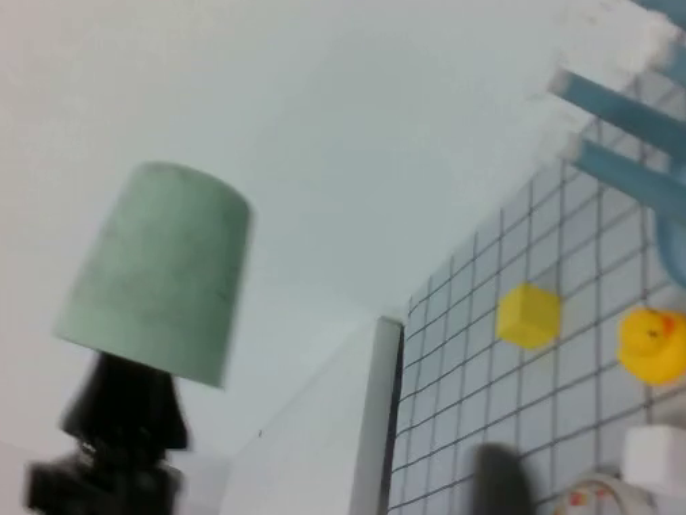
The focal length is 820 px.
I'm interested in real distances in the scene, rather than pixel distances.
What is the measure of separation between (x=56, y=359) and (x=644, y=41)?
3.440 feet

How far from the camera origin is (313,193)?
0.822 m

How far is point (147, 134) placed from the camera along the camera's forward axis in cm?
78.6

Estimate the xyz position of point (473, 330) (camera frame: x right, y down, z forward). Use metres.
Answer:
(0.119, 0.066, 0.748)

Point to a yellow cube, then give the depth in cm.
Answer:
[528,317], 60.0 cm

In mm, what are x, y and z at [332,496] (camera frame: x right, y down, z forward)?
(-12, 271, 922)

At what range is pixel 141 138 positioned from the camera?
2.599 ft

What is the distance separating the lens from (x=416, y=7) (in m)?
0.625

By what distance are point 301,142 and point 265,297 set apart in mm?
293

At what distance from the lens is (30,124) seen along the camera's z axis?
800mm

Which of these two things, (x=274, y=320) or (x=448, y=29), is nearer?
(x=448, y=29)

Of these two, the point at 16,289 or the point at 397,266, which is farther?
the point at 16,289

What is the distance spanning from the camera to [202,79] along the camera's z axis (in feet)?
2.353

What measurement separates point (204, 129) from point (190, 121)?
1.5 cm

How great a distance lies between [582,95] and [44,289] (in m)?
0.800

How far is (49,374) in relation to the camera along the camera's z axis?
126.9 centimetres

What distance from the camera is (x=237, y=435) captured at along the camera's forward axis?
1387mm

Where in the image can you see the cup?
(160, 274)
